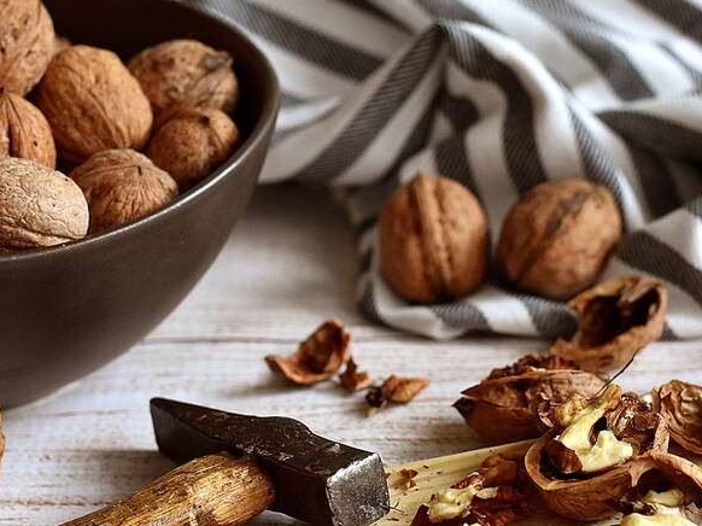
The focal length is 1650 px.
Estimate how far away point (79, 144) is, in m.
0.544
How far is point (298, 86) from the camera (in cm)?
70.7
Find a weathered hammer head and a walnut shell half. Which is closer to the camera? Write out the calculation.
Weathered hammer head: pixel (285, 457), depth ≈ 47.5 cm
Walnut shell half: pixel (614, 322), depth ≈ 59.1 cm
Compare the depths: 47.5 < 59.1
Answer: weathered hammer head
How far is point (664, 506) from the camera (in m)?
0.464
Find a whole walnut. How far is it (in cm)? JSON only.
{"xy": [19, 206], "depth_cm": 48.3}
